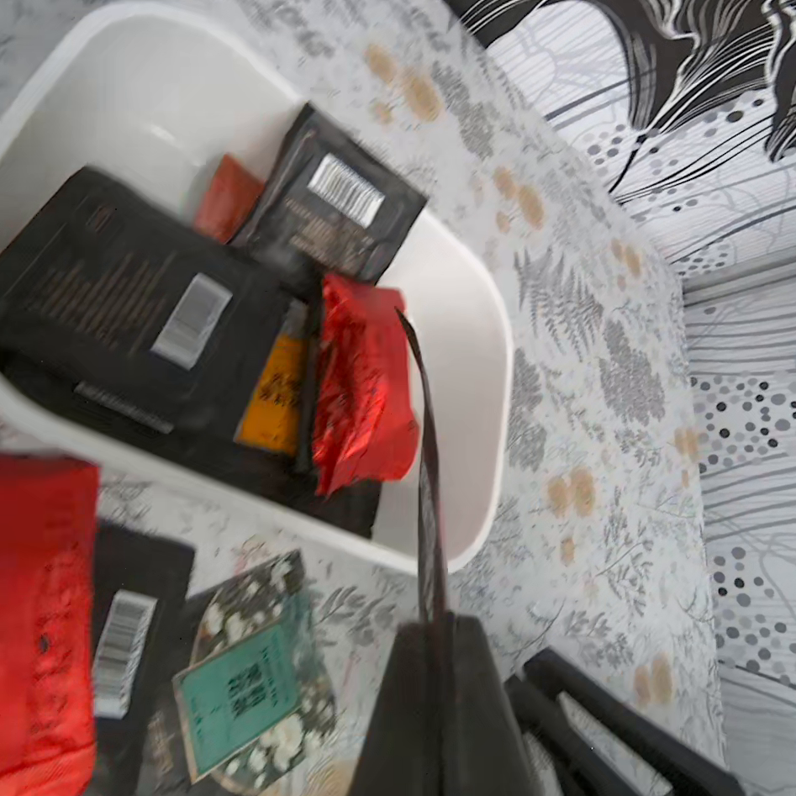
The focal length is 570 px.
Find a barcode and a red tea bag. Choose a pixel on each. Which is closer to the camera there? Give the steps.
Barcode: at (121, 643), depth ≈ 20.4 cm
Red tea bag: at (367, 433), depth ≈ 24.5 cm
Compare the depths: 20.4 < 24.5
Closer to the camera: barcode
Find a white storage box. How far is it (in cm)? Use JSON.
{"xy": [149, 97], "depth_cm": 24.2}
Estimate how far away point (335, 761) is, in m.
0.265
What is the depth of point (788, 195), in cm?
66.7
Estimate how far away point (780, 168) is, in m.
0.636
